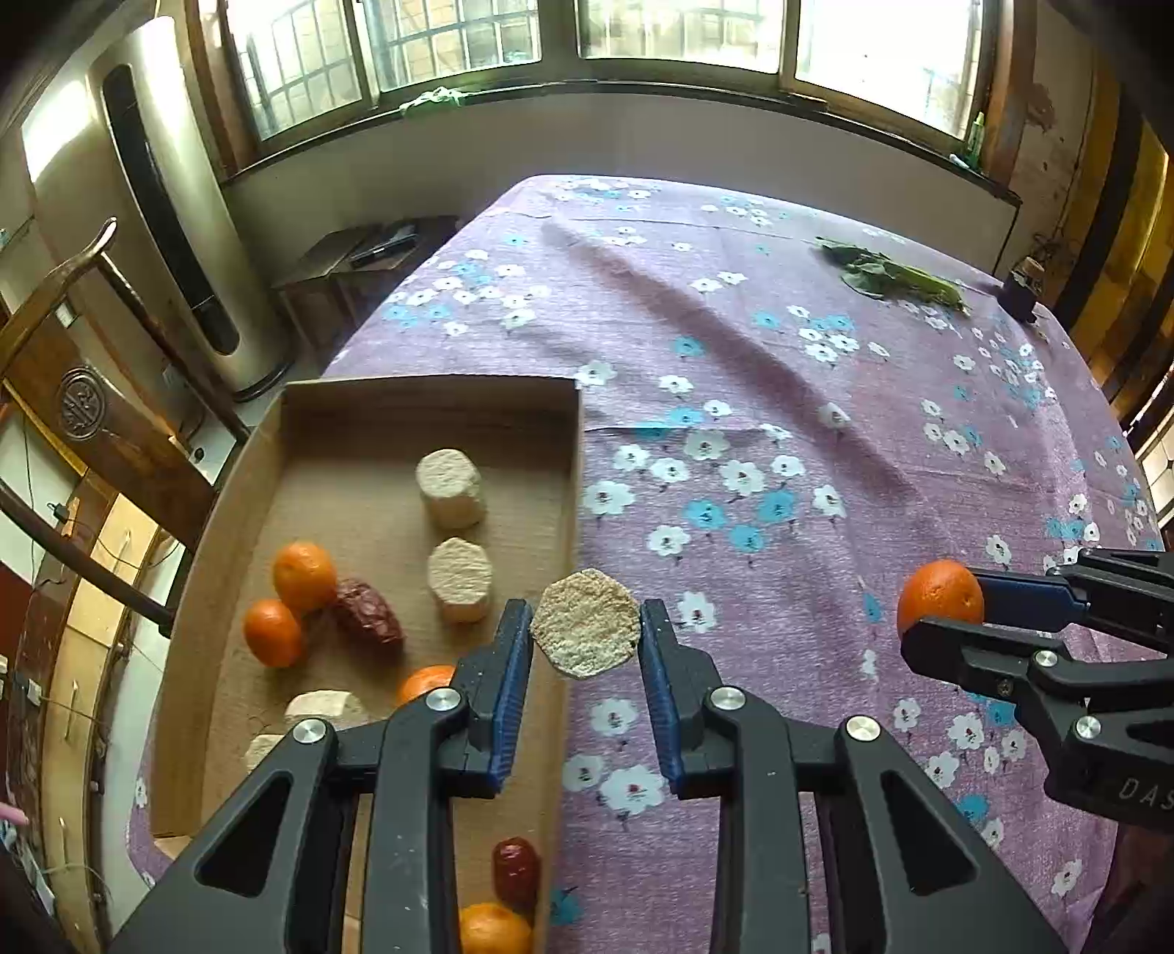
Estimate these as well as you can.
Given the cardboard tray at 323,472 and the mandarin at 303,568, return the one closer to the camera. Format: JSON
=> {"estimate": "mandarin"}
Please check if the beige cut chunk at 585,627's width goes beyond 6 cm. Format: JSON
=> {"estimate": false}
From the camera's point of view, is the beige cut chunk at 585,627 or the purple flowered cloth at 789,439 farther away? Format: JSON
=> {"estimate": "purple flowered cloth"}
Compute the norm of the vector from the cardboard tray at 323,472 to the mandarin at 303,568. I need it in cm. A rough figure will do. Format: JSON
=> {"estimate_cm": 9}
